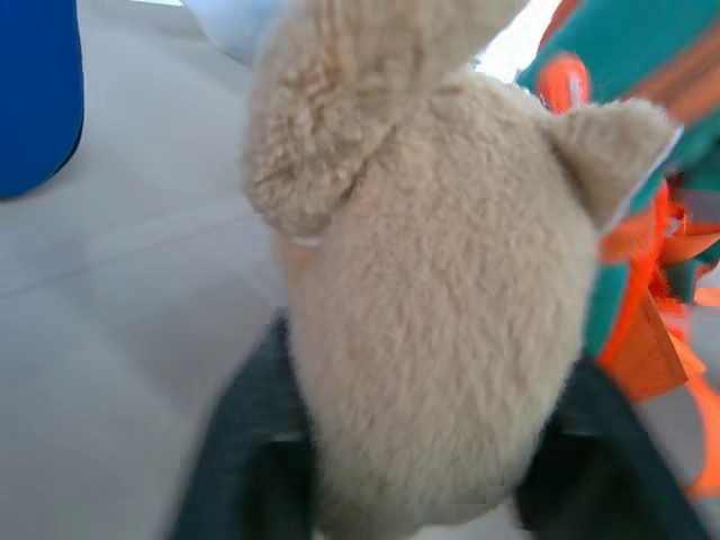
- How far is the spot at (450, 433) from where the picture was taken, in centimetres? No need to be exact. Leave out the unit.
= 6
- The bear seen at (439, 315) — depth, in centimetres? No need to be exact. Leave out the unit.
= 6
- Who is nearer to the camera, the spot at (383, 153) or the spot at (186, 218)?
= spot at (383, 153)
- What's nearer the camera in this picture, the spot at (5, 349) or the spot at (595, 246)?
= spot at (595, 246)
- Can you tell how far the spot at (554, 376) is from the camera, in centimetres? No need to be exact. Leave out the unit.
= 6
